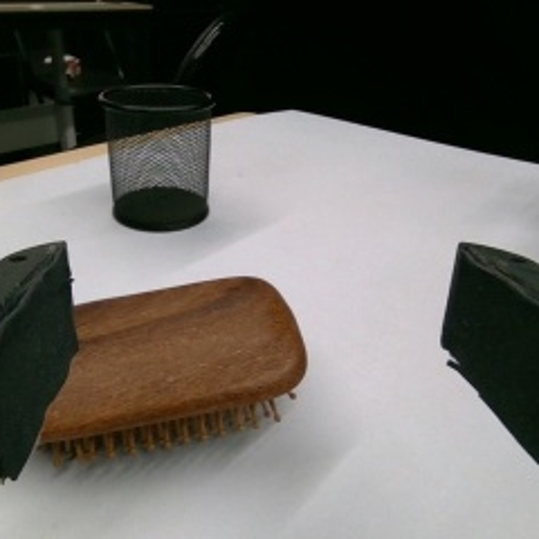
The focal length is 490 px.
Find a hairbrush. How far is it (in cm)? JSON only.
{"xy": [180, 355], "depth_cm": 20.0}
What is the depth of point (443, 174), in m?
0.54
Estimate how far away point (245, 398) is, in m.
0.19
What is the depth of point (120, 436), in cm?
21.7
